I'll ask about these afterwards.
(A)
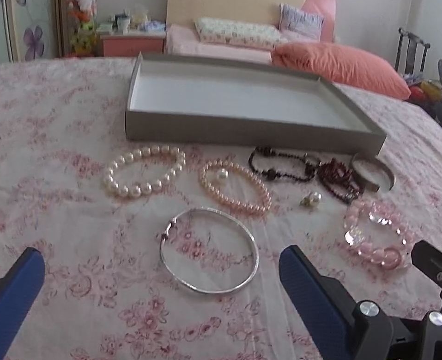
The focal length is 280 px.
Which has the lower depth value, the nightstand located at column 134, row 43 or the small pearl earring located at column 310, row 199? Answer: the small pearl earring
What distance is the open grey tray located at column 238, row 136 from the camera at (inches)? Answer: approximately 11.6 in
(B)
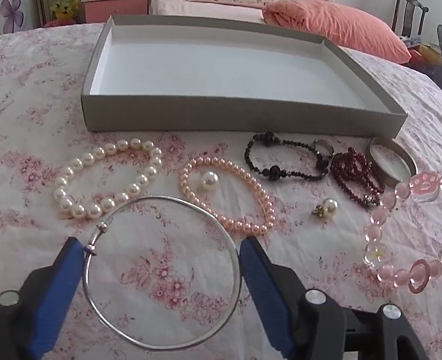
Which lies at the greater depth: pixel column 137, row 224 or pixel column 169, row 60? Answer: pixel column 169, row 60
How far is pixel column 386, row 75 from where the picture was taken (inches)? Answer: approximately 17.6 in
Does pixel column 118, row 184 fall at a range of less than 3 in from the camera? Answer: no
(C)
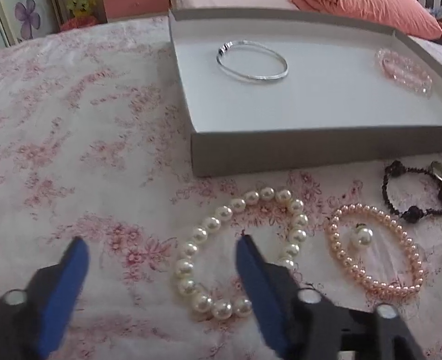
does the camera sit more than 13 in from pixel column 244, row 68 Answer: no
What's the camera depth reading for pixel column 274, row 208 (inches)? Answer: approximately 6.3 in
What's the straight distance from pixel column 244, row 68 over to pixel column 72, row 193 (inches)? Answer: approximately 7.2 in
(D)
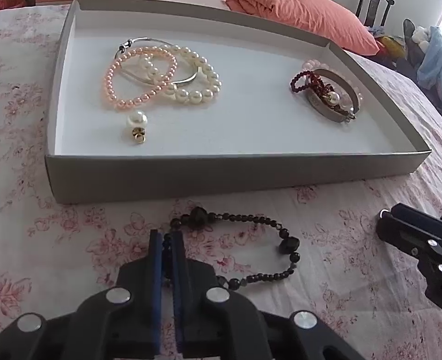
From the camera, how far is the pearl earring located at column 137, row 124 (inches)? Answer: approximately 6.4 in
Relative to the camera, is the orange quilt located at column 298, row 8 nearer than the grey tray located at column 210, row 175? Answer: no
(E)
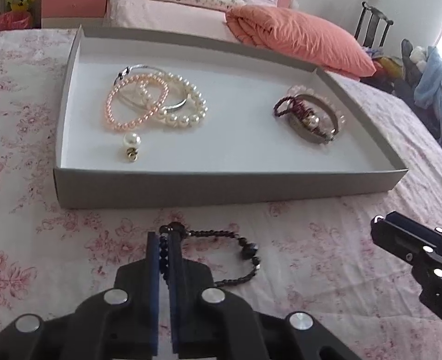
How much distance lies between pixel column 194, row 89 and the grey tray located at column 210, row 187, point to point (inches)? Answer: approximately 4.9 in
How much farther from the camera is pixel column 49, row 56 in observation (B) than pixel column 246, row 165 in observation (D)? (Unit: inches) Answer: 5.9 in
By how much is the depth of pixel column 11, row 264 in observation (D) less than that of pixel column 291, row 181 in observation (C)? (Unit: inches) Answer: 3.0 in
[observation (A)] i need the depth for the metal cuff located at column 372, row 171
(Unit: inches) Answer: approximately 12.7 in
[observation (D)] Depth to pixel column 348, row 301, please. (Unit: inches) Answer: approximately 5.6 in
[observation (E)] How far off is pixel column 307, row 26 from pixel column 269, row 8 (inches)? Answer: approximately 8.3 in
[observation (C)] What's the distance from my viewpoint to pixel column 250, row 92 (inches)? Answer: approximately 8.9 in
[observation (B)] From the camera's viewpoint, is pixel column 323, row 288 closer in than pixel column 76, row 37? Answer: yes
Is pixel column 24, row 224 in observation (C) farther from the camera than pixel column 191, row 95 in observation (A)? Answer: no
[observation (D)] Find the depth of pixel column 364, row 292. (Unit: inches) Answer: approximately 5.9 in
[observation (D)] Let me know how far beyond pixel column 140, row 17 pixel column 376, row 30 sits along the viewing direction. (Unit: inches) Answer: approximately 69.8 in
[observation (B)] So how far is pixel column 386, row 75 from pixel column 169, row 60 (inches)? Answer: approximately 16.2 in
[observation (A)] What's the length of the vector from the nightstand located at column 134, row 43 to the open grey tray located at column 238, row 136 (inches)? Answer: approximately 73.1 in
